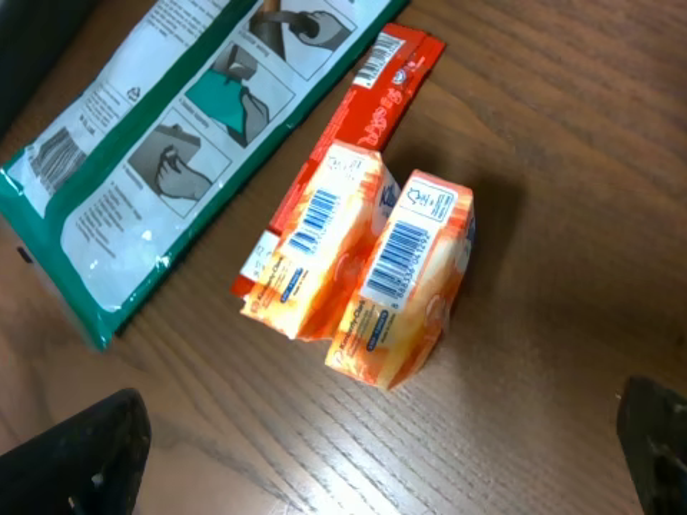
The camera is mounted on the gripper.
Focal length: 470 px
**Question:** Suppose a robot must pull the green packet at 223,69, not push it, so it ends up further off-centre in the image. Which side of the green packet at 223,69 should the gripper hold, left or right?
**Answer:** left

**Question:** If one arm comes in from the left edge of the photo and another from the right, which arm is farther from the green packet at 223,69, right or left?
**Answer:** right

